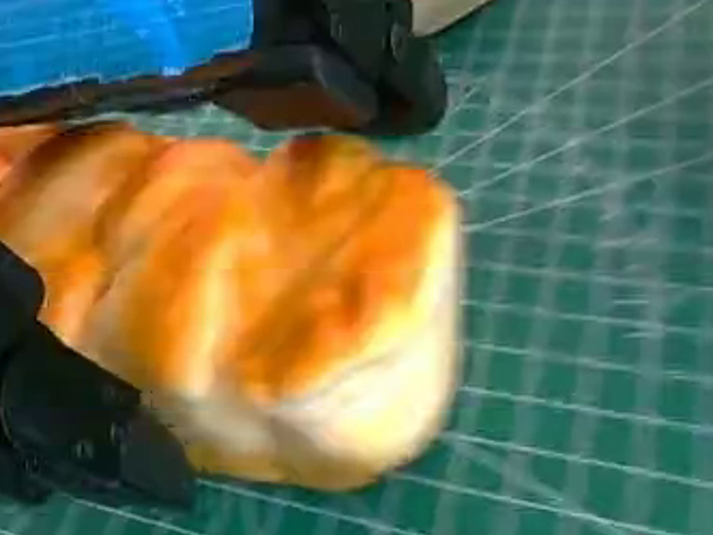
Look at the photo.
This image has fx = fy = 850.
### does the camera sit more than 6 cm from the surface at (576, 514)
yes

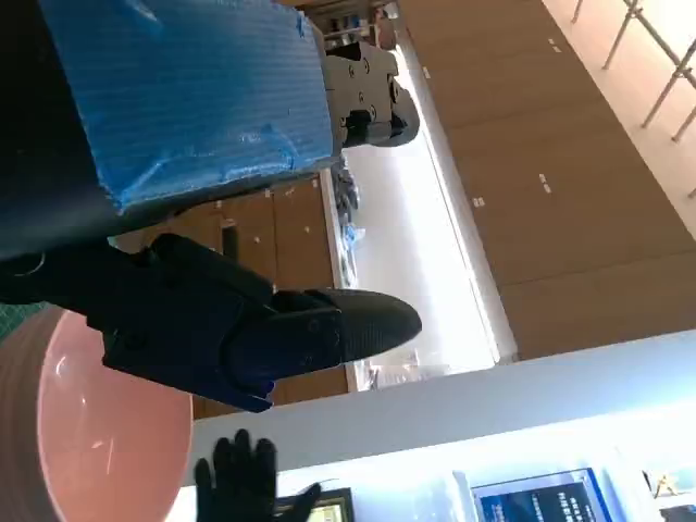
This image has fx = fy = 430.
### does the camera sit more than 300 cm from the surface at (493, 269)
no

